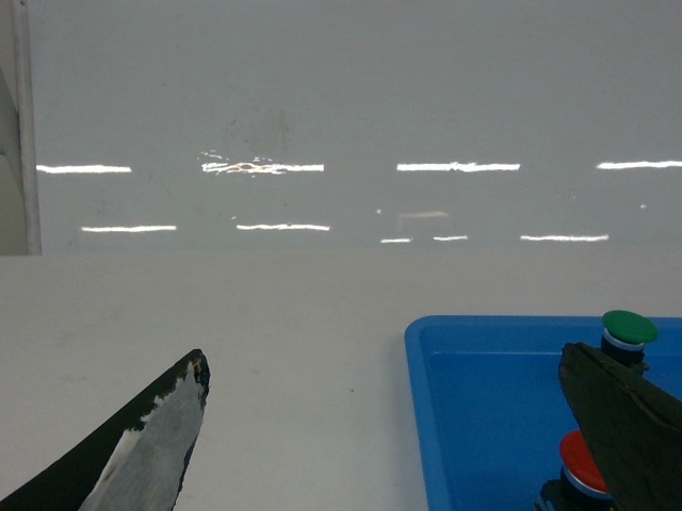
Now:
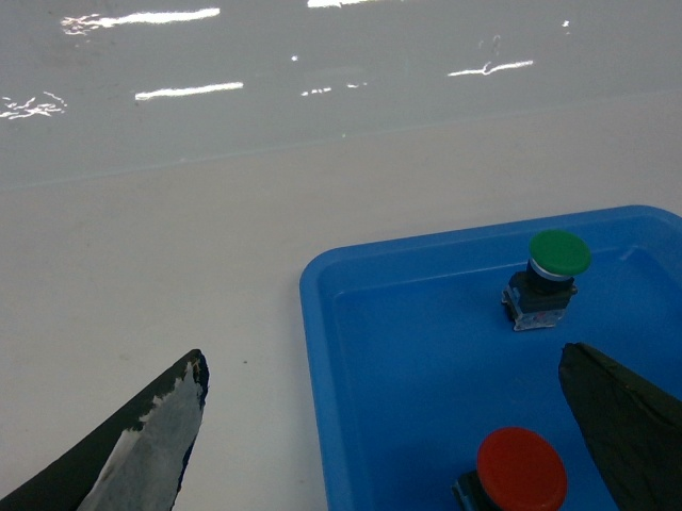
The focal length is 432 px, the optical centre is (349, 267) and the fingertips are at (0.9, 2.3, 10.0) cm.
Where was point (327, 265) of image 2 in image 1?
[428, 326]
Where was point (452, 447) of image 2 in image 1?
[532, 479]
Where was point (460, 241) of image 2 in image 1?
[541, 323]
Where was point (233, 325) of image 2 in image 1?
[344, 364]
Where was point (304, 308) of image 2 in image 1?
[408, 354]
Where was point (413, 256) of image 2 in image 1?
[500, 330]
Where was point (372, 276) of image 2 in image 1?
[463, 343]
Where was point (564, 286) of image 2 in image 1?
[635, 359]
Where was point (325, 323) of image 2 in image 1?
[425, 365]
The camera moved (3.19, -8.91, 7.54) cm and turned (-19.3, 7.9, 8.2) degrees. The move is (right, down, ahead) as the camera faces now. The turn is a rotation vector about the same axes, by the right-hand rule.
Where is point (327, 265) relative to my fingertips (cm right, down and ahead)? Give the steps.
Match in image 1: (428, 326)
Lens distortion: small
With the camera's turn undone = (428, 326) rotated by (19.3, -7.9, -8.2) degrees = (365, 172)
Shift in y = 172 - 265 = -93 px
Pixels from centre = 172 - 267 = -95 px
Depth = (focal length × move down - pixels from centre × move ahead) / shift = (432 × (-8.91) - (-95) × 7.54) / (-93) = (-3849.12 - (-716.3)) / (-93) = -3132.82 / (-93) = 33.7 cm
Right of the camera = (x - centre x) × depth / focal length = (327 - 349) × 33.7 / 432 = -1.7 cm
Down from the camera = (y - centre y) × depth / focal length = (265 - 267) × 33.7 / 432 = -0.2 cm
From the fingertips = (right, down, depth) - fingertips = (-1.7, -0.2, 33.7) - (0.9, 2.3, 10.0) = (-2.6, -2.5, 23.7) cm
Between the fingers? no
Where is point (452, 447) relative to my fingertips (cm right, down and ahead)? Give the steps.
Match in image 1: (532, 479)
Lens distortion: small
With the camera's turn undone = (532, 479) rotated by (19.3, -7.9, -8.2) degrees = (467, 294)
Shift in y = 294 - 447 = -153 px
Pixels from centre = 294 - 267 = 27 px
Depth = (focal length × move down - pixels from centre × move ahead) / shift = (432 × (-8.91) - 27 × 7.54) / (-153) = (-3849.12 - 203.58) / (-153) = -4052.7 / (-153) = 26.5 cm
Right of the camera = (x - centre x) × depth / focal length = (452 - 349) × 26.5 / 432 = 6.3 cm
Down from the camera = (y - centre y) × depth / focal length = (447 - 267) × 26.5 / 432 = 11.0 cm
From the fingertips = (right, down, depth) - fingertips = (6.3, 11.0, 26.5) - (0.9, 2.3, 10.0) = (5.4, 8.7, 16.5) cm
Between the fingers? no
